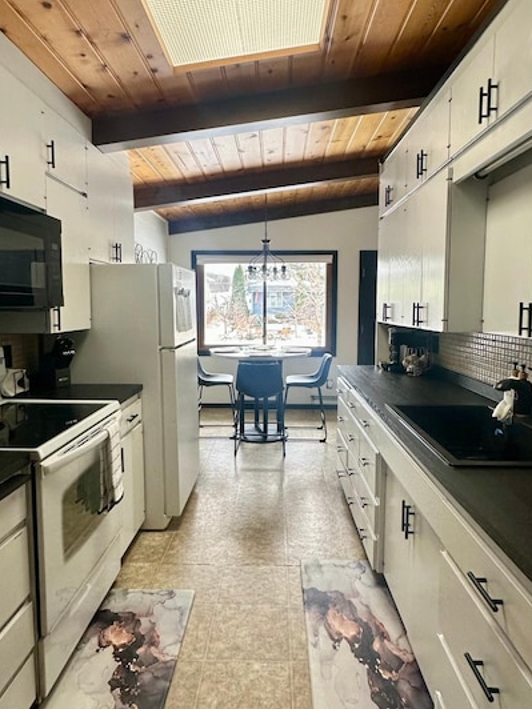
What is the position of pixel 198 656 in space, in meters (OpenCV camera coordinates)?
(-0.28, 1.22, 1.93)

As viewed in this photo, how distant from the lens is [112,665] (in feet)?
6.15

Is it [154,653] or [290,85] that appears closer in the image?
[154,653]

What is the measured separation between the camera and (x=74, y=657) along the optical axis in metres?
1.92

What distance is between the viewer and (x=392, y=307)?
10.5 feet

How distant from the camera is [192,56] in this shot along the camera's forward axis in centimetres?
220

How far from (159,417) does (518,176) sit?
2.26 metres

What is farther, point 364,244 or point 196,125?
point 364,244

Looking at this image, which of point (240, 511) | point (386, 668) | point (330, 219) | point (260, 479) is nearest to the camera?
point (386, 668)

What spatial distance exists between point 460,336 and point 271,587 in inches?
71.3

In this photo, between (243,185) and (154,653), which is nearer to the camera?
(154,653)

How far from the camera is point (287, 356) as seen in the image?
17.4 ft

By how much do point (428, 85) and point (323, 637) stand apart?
285 cm

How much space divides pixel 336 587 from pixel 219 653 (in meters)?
0.71

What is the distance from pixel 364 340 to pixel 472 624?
17.2 feet

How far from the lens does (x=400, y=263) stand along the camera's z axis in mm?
2975

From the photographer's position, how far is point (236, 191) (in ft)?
14.9

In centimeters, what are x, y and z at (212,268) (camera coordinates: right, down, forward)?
(-73, -117, 636)

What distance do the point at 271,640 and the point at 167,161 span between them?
3.44 m

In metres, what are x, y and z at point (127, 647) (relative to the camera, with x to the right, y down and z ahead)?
(-0.58, 1.21, 1.97)

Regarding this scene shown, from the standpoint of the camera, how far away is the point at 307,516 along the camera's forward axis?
321 centimetres

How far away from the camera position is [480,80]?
181 centimetres

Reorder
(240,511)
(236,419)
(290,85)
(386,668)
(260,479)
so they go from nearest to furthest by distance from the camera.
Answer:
(386,668) → (290,85) → (240,511) → (260,479) → (236,419)
